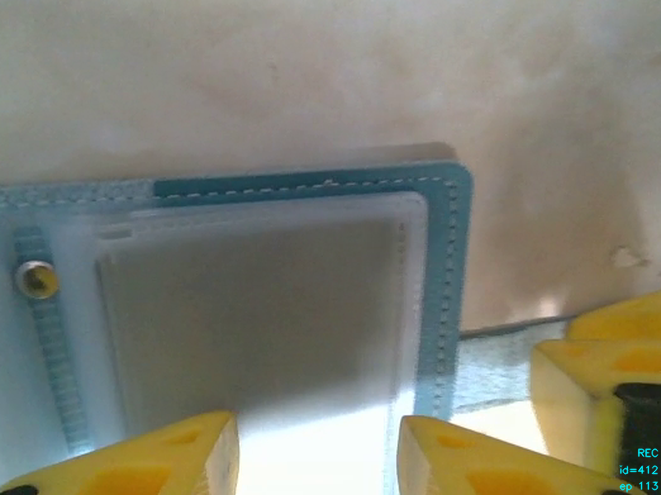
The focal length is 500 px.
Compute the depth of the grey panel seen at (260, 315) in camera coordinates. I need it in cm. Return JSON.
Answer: {"value_cm": 9.6}
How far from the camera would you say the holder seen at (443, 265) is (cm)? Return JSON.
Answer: {"value_cm": 10.3}
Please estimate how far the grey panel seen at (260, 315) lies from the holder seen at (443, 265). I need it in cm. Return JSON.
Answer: {"value_cm": 3.9}
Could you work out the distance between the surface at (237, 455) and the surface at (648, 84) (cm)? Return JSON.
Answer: {"value_cm": 11.1}
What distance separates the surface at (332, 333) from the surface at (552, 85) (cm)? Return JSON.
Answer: {"value_cm": 6.5}
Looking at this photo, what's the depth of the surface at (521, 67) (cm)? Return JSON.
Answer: {"value_cm": 9.5}
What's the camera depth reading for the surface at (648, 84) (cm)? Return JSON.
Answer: {"value_cm": 10.5}
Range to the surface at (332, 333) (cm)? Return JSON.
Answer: {"value_cm": 10.2}
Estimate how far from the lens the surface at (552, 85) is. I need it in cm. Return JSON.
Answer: {"value_cm": 9.8}
